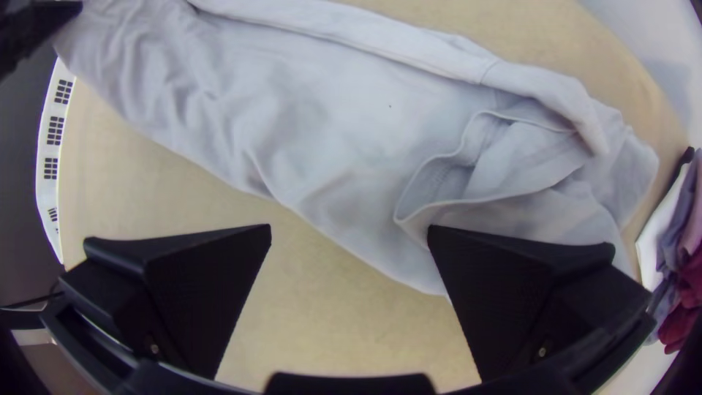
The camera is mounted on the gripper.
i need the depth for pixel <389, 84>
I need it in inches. Around 5.6 in.
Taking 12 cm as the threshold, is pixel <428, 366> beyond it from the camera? Yes.
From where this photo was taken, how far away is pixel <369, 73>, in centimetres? Around 14.5 cm.
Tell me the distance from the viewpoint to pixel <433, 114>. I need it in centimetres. Around 13.7 cm.
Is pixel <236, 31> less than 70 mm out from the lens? No.
